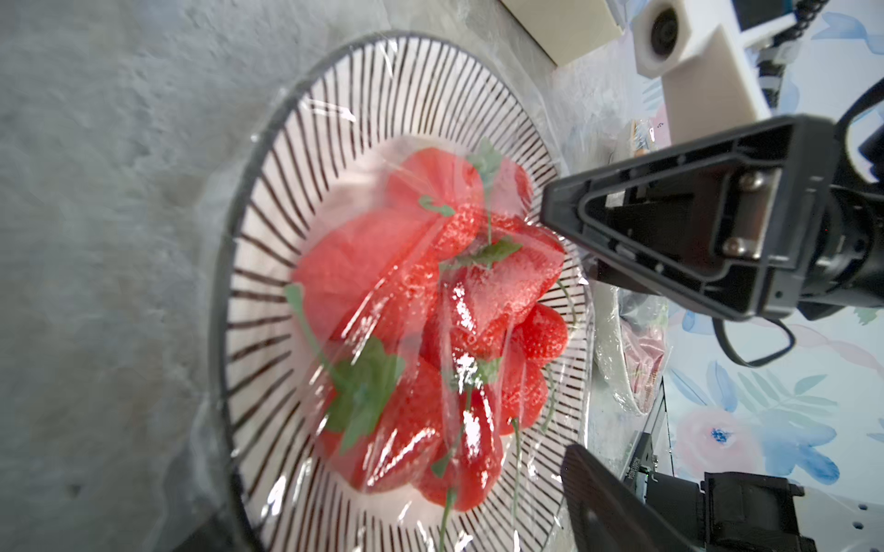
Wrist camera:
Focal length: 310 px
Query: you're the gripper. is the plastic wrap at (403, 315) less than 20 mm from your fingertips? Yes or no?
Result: No
